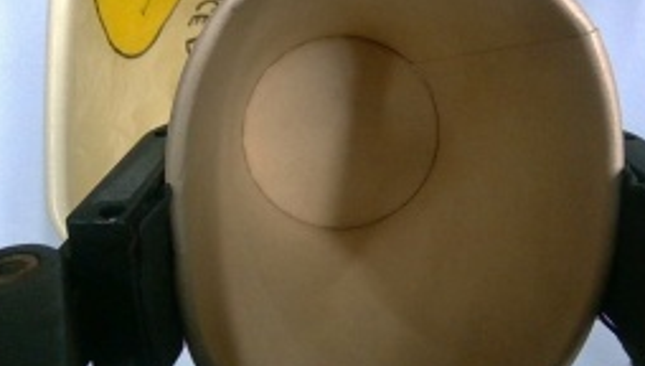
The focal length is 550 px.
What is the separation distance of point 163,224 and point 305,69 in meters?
0.076

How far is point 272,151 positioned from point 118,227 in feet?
0.268

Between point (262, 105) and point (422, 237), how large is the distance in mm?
53

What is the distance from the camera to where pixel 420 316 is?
4.16 inches

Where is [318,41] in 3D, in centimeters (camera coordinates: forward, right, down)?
(14.0, -0.1, -3.6)

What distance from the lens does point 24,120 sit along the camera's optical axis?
1.154 ft

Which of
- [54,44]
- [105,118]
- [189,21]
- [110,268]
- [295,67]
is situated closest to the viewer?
[110,268]

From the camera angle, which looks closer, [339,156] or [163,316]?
[163,316]

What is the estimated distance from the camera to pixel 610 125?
79 millimetres

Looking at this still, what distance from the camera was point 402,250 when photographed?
13.3cm

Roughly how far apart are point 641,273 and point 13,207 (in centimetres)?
37.6

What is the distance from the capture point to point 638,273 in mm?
78

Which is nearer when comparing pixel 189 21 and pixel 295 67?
pixel 295 67

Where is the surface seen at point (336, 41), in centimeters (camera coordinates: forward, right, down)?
(13.9, 0.4, -3.6)

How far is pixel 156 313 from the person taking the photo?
0.076 meters

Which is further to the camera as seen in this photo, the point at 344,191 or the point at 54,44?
the point at 54,44

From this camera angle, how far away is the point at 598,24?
337 millimetres

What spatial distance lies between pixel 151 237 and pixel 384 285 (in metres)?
0.062

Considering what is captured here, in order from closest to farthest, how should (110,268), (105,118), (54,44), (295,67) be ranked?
(110,268)
(295,67)
(54,44)
(105,118)

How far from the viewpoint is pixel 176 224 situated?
0.080 meters

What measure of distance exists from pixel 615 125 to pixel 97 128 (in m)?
0.203

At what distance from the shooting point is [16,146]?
13.97 inches

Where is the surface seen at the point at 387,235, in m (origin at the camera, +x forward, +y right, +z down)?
(0.144, 0.017, 0.013)
